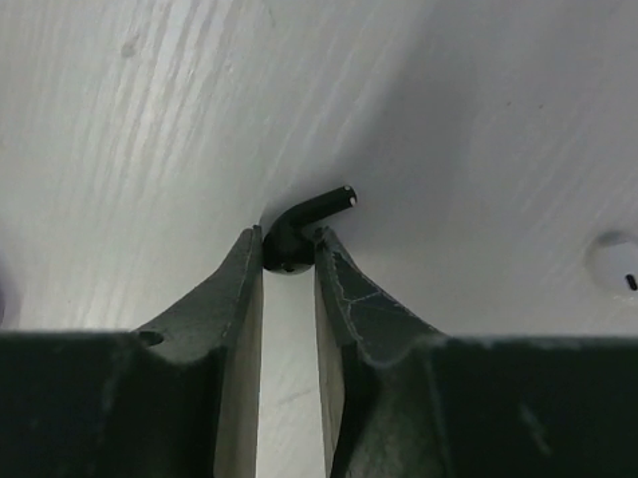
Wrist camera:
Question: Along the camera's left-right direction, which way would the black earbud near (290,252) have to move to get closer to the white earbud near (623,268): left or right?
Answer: right

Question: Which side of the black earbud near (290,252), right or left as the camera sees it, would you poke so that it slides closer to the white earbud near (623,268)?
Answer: left

